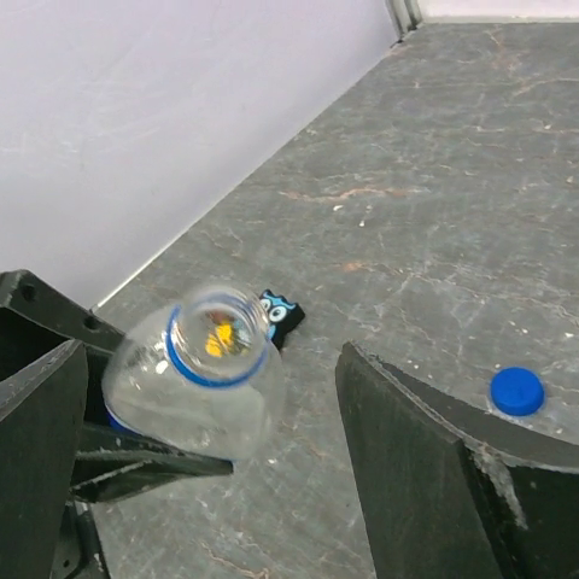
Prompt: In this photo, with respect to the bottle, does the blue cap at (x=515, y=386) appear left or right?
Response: right

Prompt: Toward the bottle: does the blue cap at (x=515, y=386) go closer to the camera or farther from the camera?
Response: closer

